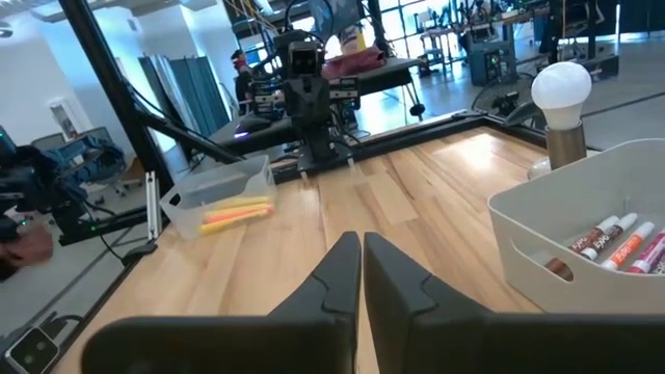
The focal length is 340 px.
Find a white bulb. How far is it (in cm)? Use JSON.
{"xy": [562, 83], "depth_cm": 37.4}
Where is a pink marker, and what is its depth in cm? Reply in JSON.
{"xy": [655, 247], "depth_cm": 29.1}
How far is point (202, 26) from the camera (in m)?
4.430
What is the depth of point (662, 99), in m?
2.713
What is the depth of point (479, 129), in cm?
72.6
